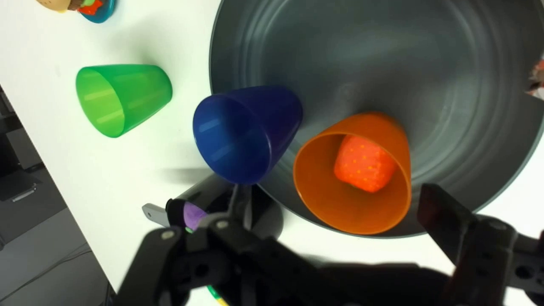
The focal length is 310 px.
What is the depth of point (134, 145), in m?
0.48
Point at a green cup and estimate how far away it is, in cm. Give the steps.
Pixel: (131, 95)
Edges: (122, 64), (127, 132)
Apparent size = √((127 − 122)² + (132 − 64)²) = 68 px
Actual size ≈ 7.3 cm
Distance = focal length × actual size ÷ apparent size = 310 × 7.3 ÷ 68 = 33.3 cm
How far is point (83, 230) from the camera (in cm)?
76.7
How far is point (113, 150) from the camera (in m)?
0.52
